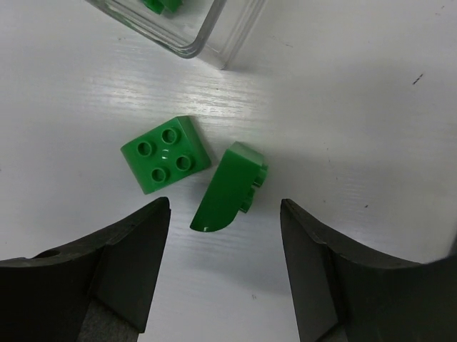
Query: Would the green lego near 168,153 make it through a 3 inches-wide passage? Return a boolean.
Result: true
